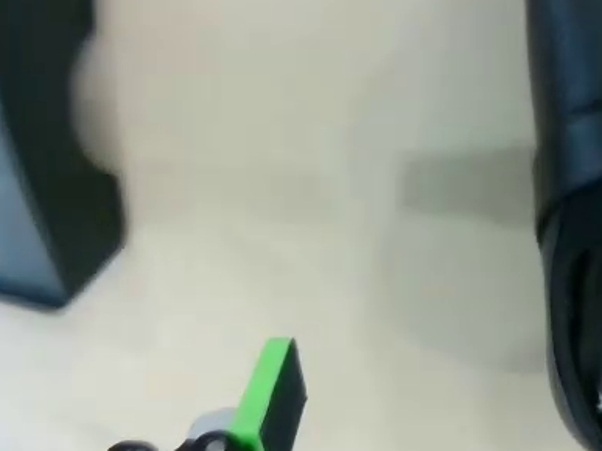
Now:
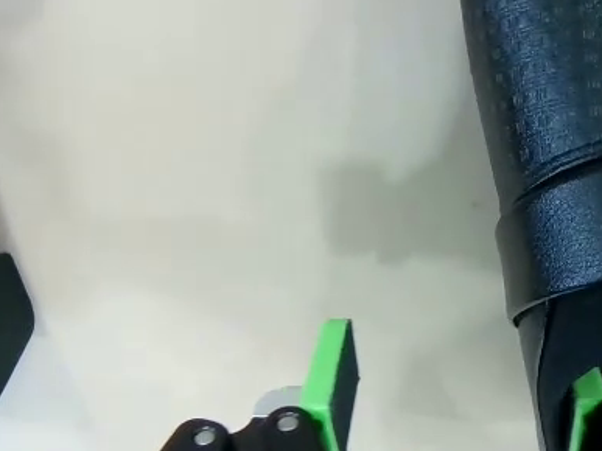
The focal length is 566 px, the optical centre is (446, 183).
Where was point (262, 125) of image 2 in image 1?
[365, 91]
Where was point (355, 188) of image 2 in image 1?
[429, 149]
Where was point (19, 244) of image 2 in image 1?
[129, 169]
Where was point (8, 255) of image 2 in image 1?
[115, 177]
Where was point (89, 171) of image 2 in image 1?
[212, 112]
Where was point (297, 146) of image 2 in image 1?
[390, 111]
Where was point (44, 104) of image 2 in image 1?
[183, 54]
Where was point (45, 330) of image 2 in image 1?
[132, 245]
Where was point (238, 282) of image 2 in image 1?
[321, 218]
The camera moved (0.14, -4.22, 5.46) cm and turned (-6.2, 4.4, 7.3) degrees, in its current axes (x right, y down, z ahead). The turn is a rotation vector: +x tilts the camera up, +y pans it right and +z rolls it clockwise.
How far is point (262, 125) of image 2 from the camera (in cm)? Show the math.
Match in image 1: (365, 91)
Lens distortion: too large to triangulate
Estimated depth: about 18.8 cm
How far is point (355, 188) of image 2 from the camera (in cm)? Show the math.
Match in image 1: (429, 149)
Lens distortion: small
With the camera's turn undone = (429, 149) rotated by (6.2, -4.4, -7.3) degrees = (377, 92)
Disparity in y = 92 - 188 = -96 px
Pixels from centre = 92 - 183 = -91 px
Depth = (focal length * move down - pixels from centre * move ahead) / disparity = (566 * (-4.22) - (-91) * 5.46) / (-96) = (-2388.52 - (-496.86)) / (-96) = -1891.66 / (-96) = 19.7 cm
